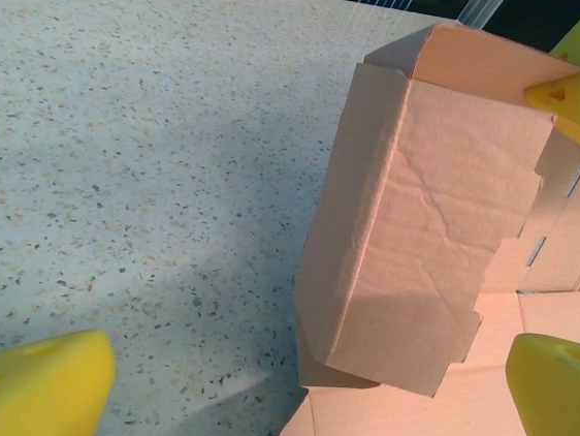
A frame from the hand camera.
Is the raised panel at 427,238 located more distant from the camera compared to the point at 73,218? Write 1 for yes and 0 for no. 0
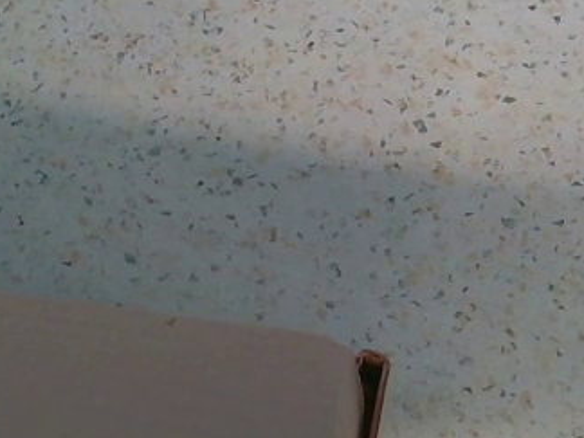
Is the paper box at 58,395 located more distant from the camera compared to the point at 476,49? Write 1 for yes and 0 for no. 0
